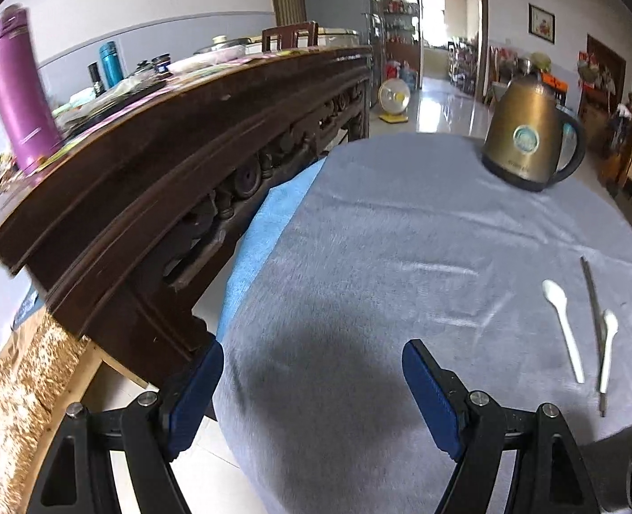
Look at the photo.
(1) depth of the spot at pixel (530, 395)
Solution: 17.0 cm
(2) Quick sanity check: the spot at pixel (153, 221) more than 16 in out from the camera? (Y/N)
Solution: N
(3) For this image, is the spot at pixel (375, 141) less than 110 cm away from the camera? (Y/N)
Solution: Y
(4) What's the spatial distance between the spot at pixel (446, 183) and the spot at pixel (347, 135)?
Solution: 53.2 cm
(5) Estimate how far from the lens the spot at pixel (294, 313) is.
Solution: 25.7 cm
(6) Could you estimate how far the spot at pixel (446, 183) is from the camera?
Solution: 40.4 cm
